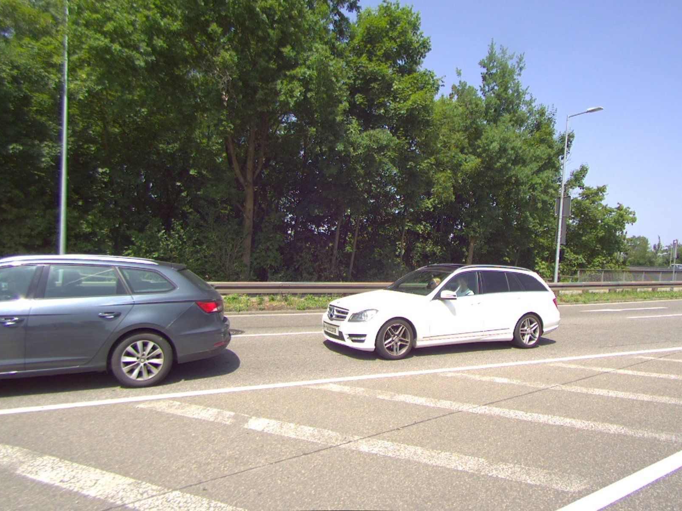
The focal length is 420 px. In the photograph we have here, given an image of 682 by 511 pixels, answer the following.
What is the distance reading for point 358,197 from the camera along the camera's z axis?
15.9 metres

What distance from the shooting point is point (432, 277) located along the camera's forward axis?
809 centimetres

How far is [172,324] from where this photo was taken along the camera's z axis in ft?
15.9

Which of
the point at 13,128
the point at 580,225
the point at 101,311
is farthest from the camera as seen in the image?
the point at 580,225

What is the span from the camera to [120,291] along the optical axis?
15.7 ft

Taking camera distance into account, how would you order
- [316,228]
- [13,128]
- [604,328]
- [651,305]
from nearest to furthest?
[604,328] → [13,128] → [651,305] → [316,228]

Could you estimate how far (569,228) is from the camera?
25.5 metres

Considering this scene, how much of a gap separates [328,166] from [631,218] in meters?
20.3

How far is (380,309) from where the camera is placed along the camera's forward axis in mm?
6329

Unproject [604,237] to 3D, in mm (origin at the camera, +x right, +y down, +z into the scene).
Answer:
(15906, -1047, 25111)

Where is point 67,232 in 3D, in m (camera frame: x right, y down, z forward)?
(-10.82, -0.87, 16.78)

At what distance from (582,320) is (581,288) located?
8772 millimetres

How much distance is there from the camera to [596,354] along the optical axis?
6788mm

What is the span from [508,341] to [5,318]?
735 cm

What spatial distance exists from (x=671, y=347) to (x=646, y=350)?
0.80 meters

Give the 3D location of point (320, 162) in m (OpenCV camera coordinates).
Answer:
(-0.65, -2.82, 13.22)

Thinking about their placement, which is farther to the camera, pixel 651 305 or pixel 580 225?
pixel 580 225

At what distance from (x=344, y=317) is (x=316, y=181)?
9763 millimetres

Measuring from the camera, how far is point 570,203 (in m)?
24.3

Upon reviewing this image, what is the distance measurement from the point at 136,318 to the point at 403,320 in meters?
3.78

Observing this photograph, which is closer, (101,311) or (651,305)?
(101,311)

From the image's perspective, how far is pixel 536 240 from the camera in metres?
23.8

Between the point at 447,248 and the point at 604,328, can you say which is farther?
the point at 447,248
